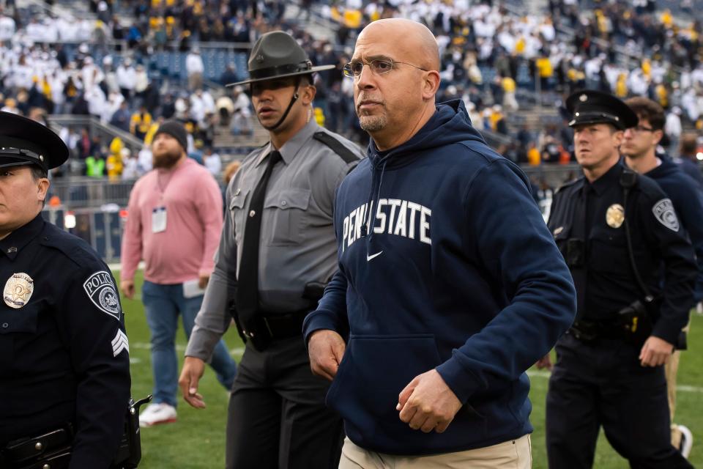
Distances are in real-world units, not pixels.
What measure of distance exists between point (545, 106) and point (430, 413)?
34.1m

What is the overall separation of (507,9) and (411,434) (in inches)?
1656

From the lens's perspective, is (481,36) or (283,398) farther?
(481,36)

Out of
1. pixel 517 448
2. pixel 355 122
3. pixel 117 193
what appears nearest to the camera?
pixel 517 448

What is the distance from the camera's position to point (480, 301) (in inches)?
109

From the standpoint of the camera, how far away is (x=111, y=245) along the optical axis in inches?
716

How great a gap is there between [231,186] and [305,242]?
1.91 feet

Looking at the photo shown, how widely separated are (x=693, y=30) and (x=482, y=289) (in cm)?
4491

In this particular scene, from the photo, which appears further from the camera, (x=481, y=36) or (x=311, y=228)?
(x=481, y=36)

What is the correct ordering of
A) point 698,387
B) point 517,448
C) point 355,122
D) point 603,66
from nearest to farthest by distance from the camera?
1. point 517,448
2. point 698,387
3. point 355,122
4. point 603,66

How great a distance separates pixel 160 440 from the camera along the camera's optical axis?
6.88 metres

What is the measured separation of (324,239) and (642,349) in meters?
1.57

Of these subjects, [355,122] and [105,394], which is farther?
[355,122]

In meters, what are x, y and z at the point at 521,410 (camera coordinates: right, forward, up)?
(0.47, 2.86, -0.48)

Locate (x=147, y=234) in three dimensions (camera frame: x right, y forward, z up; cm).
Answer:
(-146, 742, 0)

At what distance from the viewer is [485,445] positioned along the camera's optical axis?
109 inches

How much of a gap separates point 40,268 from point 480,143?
4.41ft

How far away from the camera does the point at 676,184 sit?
5.37 meters

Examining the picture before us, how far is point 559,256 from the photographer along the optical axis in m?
2.67

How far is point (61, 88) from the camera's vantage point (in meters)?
25.1

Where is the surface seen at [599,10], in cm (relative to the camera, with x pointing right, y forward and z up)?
(1067, 4456, 963)

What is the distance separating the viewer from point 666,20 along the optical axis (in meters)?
46.7

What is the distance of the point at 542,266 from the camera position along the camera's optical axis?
8.54ft
